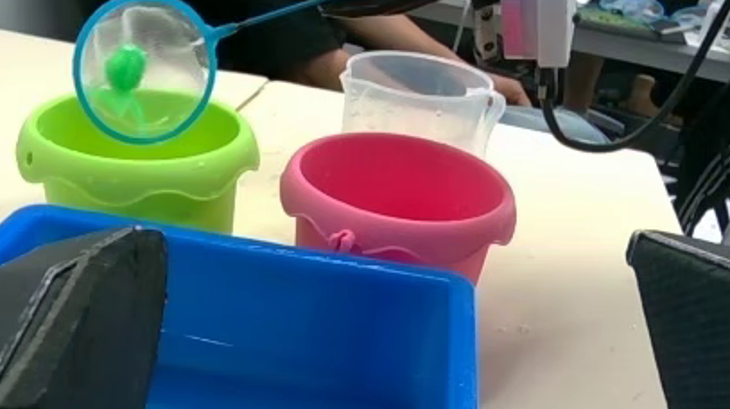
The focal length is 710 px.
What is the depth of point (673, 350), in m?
0.09
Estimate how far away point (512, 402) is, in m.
0.35
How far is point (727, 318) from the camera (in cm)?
7.6
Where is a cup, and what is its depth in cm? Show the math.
Pixel: (417, 97)
Edge pixels: (343, 85), (500, 114)
Apparent size = √((500 - 343)² + (114 - 85)²) = 160 px
Physical size ≈ 10.5 cm
Distance from the camera = focal length × physical size / apparent size = 710 × 10.5 / 160 = 46.6 cm
